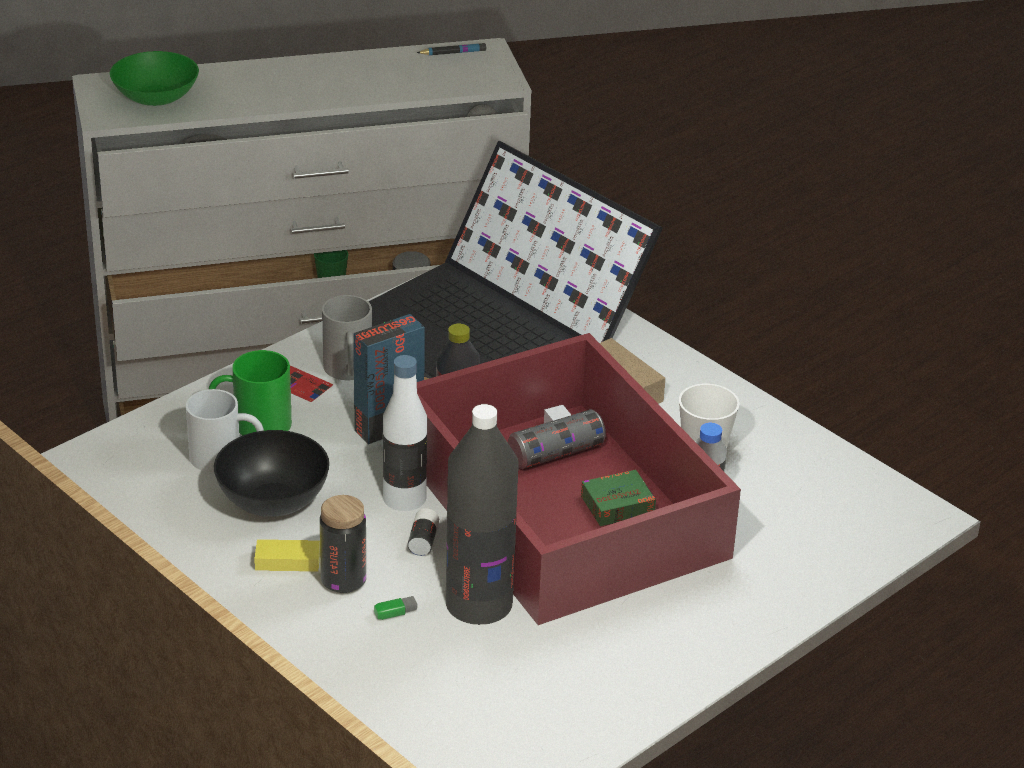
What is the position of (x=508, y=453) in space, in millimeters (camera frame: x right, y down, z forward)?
(-4, 86, 2772)

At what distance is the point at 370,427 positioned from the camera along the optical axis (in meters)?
3.177

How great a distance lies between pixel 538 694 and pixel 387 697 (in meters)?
0.188

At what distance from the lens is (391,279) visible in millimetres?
4308

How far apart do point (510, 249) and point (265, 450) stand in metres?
0.587

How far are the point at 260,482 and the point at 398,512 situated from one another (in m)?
0.201

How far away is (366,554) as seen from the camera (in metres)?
2.929

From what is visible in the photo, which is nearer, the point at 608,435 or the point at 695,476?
the point at 695,476

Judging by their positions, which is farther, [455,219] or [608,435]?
[455,219]

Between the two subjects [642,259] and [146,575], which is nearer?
[146,575]

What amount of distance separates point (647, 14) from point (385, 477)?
329.6 centimetres

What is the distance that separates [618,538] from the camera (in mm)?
2880

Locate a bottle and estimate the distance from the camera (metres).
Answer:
(481, 522), 2.793 metres

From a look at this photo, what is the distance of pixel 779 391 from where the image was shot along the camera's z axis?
4.791m

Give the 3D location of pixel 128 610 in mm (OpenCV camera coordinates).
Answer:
(-475, 280, 2771)

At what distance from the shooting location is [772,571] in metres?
2.997

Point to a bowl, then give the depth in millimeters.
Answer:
[271, 471], 3119 millimeters

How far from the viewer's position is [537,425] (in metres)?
3.158

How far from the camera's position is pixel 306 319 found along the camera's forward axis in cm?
427.4
